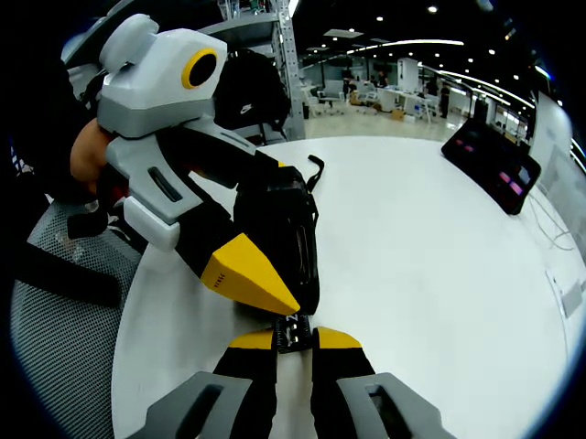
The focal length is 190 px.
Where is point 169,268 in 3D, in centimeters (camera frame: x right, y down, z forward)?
(-14.5, 4.0, 19.0)

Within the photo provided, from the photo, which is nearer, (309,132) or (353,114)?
(309,132)

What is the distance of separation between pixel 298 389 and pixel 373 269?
0.115 metres

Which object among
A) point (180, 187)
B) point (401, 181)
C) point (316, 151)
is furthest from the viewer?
point (316, 151)

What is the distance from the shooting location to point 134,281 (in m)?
0.180

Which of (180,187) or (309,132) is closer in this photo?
(180,187)

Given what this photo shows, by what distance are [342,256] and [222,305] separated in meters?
0.118

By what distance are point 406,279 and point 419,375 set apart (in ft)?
0.275

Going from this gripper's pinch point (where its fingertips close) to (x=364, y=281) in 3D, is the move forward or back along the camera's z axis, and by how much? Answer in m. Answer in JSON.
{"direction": "forward", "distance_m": 0.027}

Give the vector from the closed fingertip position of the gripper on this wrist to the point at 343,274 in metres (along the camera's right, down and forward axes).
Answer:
(0.038, -0.026, 0.035)

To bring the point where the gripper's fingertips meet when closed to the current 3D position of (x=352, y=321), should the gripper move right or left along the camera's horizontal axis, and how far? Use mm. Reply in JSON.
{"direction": "right", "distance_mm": 39}

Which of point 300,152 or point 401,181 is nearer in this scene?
point 401,181

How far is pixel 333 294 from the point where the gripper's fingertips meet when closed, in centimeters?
3.8

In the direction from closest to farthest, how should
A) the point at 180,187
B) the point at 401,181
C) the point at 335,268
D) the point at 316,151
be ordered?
the point at 180,187 → the point at 335,268 → the point at 401,181 → the point at 316,151

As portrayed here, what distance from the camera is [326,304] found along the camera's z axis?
0.144 meters

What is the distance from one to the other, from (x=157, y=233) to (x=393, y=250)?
183 millimetres

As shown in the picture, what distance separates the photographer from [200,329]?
0.138 meters

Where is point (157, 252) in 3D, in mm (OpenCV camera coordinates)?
(-183, 26, 211)

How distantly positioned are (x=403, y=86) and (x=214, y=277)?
206.55 inches

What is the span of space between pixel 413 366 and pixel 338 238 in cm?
13.7

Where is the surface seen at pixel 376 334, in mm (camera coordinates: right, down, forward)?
(60, 74, 120)

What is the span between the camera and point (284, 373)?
10.9cm

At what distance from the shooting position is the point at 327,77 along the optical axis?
362.7 cm

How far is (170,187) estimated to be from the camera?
0.085m

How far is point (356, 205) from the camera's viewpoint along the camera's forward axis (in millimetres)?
218

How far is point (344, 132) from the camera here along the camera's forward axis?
240.4 cm

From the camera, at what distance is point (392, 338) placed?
0.375 ft
